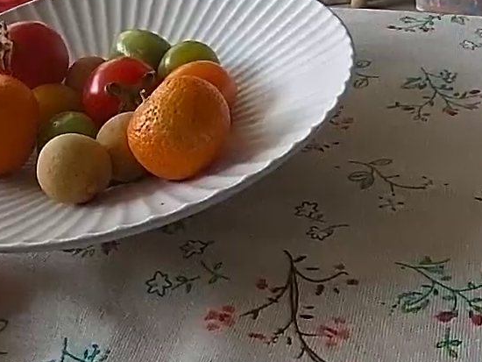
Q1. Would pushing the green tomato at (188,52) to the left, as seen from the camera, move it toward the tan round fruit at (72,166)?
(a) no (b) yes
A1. (b)

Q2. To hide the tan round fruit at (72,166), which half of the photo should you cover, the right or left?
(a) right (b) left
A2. (b)

